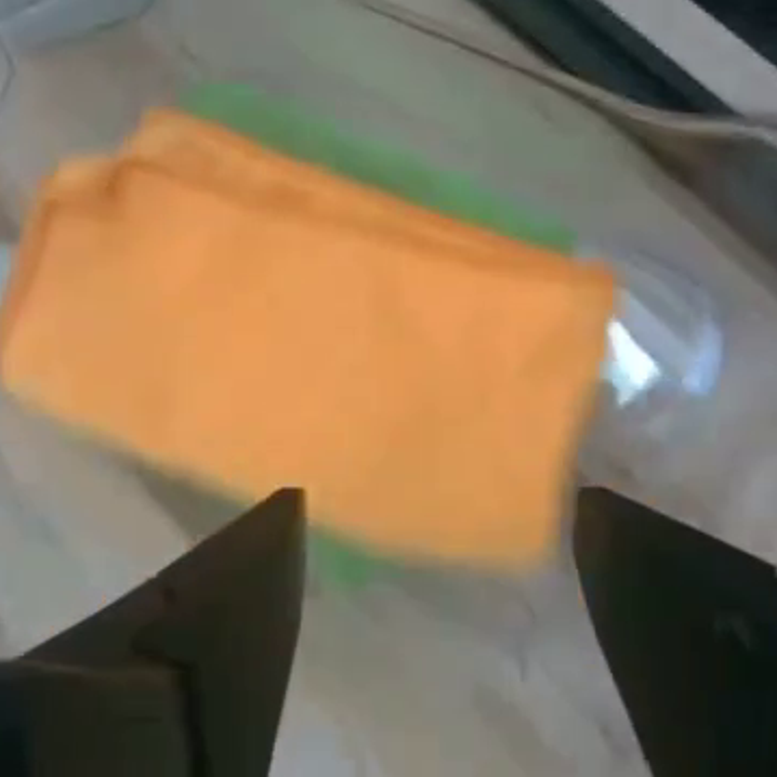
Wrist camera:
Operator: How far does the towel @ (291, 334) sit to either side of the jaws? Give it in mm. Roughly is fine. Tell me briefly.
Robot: Best guess: 36 mm to the left.
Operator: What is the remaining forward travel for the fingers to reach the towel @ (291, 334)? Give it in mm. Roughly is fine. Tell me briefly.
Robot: Something like 116 mm.
